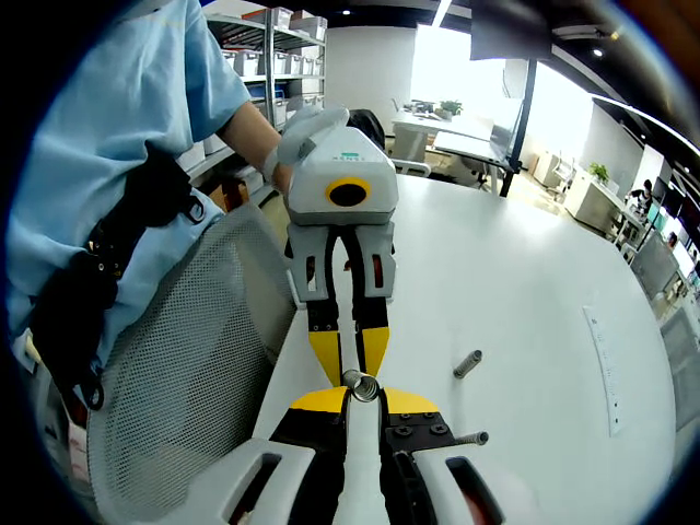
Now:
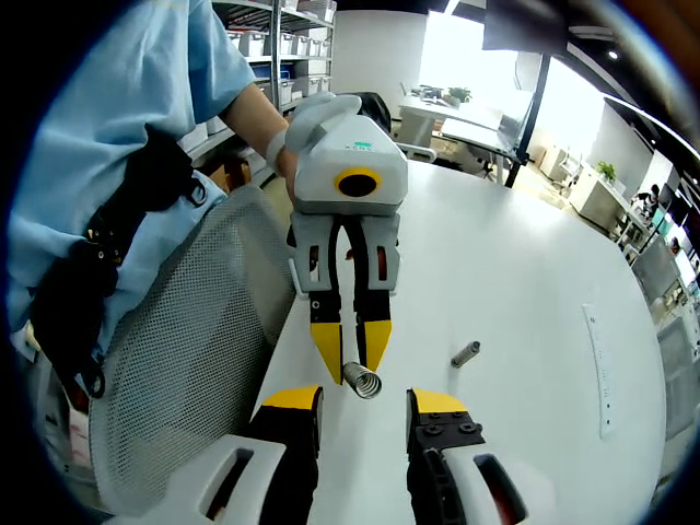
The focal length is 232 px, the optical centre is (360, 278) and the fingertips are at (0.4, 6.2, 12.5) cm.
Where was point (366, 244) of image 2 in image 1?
[362, 253]
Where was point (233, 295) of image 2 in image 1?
[233, 312]
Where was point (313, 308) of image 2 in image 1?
[311, 317]
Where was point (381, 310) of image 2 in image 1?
[378, 317]
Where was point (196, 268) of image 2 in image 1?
[195, 285]
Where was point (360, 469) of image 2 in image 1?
[366, 477]
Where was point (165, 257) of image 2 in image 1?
[165, 273]
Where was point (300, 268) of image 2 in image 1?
[297, 279]
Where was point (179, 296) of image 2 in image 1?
[179, 313]
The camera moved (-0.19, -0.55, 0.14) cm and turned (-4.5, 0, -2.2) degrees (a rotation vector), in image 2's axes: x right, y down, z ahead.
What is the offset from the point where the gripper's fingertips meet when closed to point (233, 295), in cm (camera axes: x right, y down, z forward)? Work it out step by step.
Match in image 1: (233, 312)
Lens distortion: too large to triangulate
Estimated depth ≈ 27.3 cm
Right of the camera ≈ -16.7 cm
Down from the camera ≈ 2.3 cm
Offset = (right, down, depth) - fingertips = (-16.7, 2.3, 27.3) - (0.4, 6.2, 12.5) = (-17.1, -3.9, 14.8) cm
Would the fingertips close on that exact spot? no
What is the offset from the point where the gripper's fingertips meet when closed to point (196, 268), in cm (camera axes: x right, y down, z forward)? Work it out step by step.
Match in image 1: (195, 285)
Lens distortion: too large to triangulate
Estimated depth ≈ 21.8 cm
Right of the camera ≈ -18.8 cm
Down from the camera ≈ -1.2 cm
Offset = (right, down, depth) - fingertips = (-18.8, -1.2, 21.8) - (0.4, 6.2, 12.5) = (-19.2, -7.4, 9.3) cm
Would the fingertips close on that exact spot? no
